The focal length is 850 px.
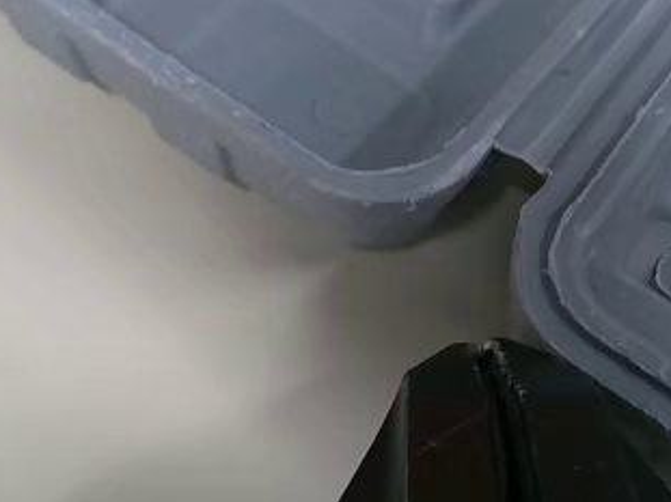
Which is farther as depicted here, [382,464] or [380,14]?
[380,14]

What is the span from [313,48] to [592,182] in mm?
50

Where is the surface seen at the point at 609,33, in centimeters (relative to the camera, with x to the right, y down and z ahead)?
(3.5, -2.8, 10.6)

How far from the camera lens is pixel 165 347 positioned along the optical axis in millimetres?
109

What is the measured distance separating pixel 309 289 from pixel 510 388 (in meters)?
0.04

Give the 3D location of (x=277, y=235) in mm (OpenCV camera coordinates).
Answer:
(-8, -2, 114)

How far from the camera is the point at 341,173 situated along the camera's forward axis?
10.0cm

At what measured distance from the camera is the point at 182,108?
0.351 feet

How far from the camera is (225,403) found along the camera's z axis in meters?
0.10

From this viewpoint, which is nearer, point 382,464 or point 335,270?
point 382,464

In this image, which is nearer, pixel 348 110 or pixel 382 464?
pixel 382 464

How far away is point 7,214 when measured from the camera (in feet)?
0.38

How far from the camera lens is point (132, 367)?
0.11 meters

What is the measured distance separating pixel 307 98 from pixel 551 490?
0.07m

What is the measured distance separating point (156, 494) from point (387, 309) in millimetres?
36

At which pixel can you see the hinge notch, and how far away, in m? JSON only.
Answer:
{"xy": [514, 166], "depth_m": 0.103}

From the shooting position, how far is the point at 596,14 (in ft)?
0.35

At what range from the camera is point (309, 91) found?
0.407 feet
